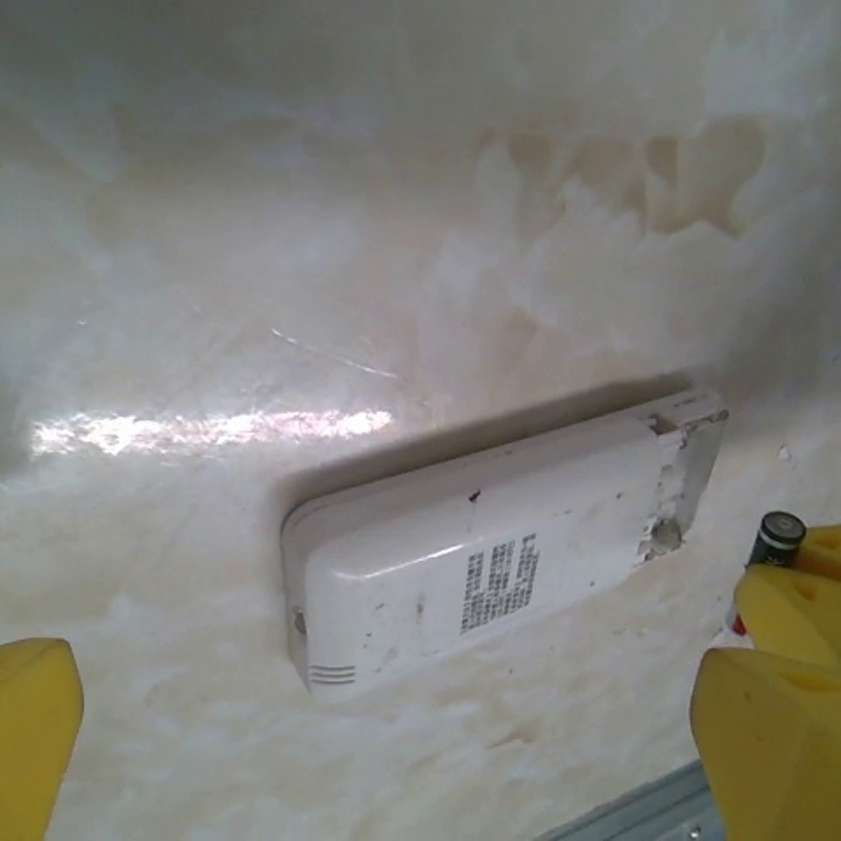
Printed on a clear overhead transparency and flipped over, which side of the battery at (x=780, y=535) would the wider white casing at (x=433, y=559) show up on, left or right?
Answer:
right
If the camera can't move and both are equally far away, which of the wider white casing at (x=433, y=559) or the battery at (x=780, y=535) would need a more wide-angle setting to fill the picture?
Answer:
the wider white casing
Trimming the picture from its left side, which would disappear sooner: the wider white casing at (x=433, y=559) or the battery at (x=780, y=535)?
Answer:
the wider white casing
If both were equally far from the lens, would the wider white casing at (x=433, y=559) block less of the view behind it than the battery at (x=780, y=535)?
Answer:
no
